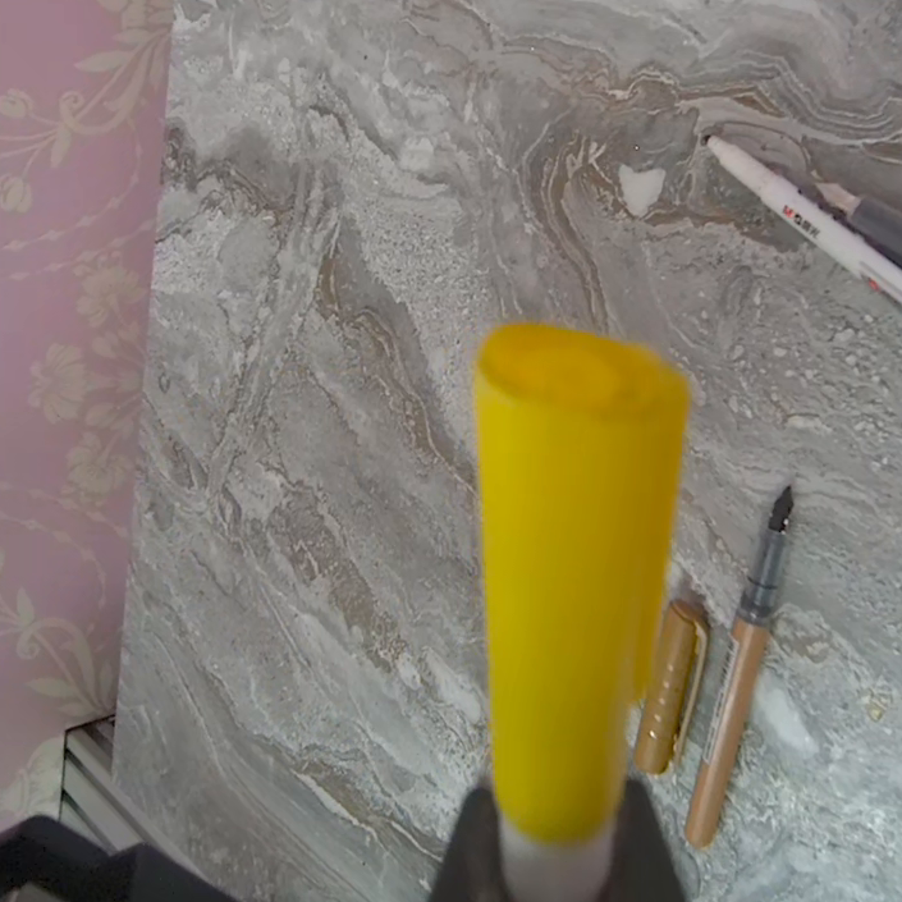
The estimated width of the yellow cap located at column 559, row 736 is 0.5 inches.
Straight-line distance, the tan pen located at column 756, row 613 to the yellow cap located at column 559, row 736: 9.5 inches.
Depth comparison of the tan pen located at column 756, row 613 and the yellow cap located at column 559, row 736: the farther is the tan pen.
